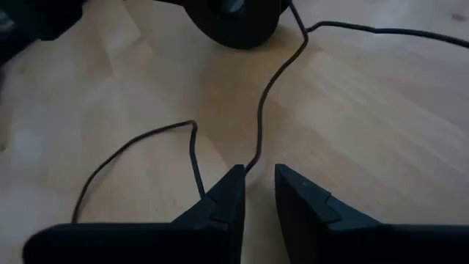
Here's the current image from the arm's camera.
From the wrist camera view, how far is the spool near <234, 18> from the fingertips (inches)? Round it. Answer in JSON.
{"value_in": 4}
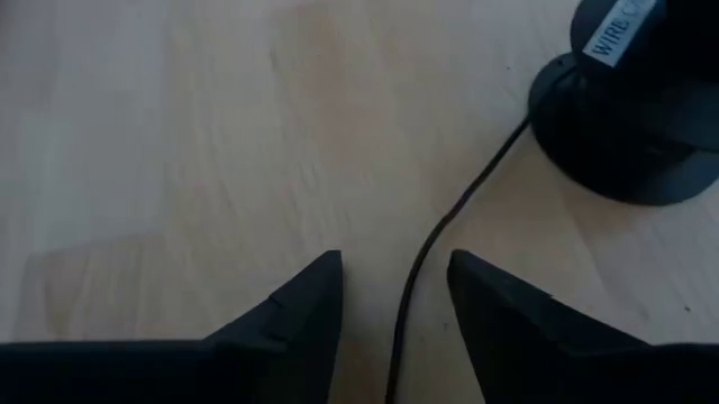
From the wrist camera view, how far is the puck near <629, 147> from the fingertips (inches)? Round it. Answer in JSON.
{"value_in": 3}
